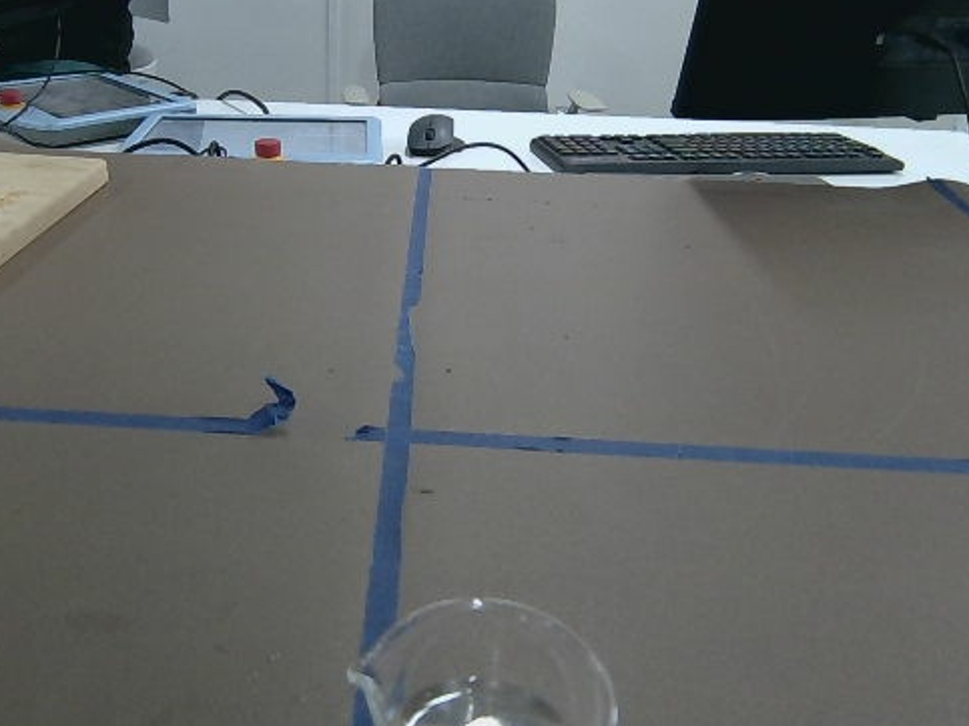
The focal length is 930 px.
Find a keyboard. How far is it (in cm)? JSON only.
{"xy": [787, 151], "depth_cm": 117.1}
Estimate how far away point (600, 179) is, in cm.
73.2
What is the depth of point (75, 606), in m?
0.286
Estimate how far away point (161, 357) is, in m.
0.437
